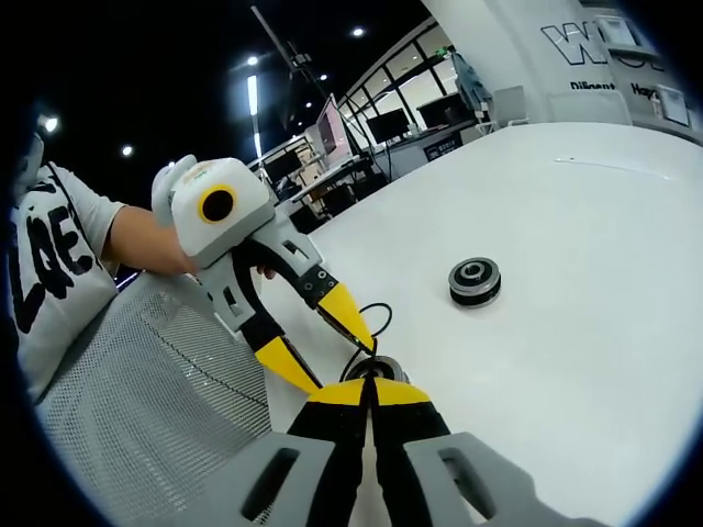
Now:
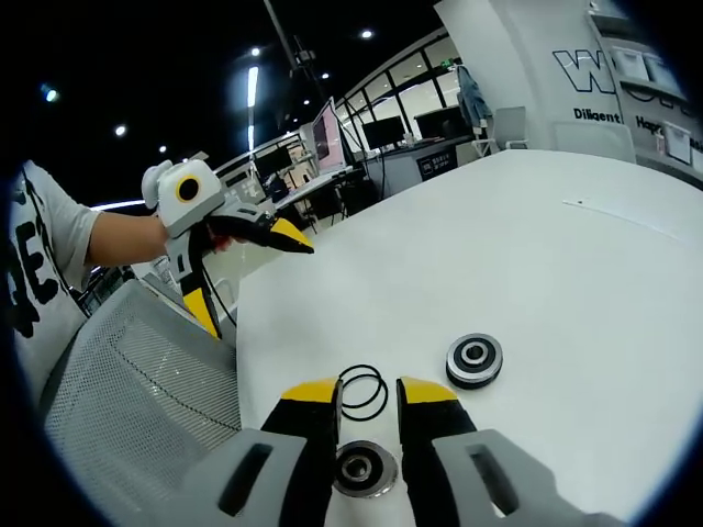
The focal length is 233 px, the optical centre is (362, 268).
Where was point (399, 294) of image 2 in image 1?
[407, 248]
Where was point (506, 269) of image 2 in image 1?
[502, 215]
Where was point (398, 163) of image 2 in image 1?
[405, 153]
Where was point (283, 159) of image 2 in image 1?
[293, 163]
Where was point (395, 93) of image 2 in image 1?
[396, 87]
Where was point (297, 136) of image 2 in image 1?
[303, 139]
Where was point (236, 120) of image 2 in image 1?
[241, 129]
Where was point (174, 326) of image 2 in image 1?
[202, 299]
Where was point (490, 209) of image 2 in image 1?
[488, 174]
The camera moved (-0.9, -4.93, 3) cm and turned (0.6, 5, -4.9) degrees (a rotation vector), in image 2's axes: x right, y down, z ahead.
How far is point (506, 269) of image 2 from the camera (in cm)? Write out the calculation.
Same point in image 1: (502, 215)
Lens distortion: too large to triangulate
Depth by eye ≈ 22.6 cm
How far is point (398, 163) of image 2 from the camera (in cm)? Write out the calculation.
Same point in image 1: (405, 153)
Lens distortion: too large to triangulate
Depth by eye ≈ 217.7 cm
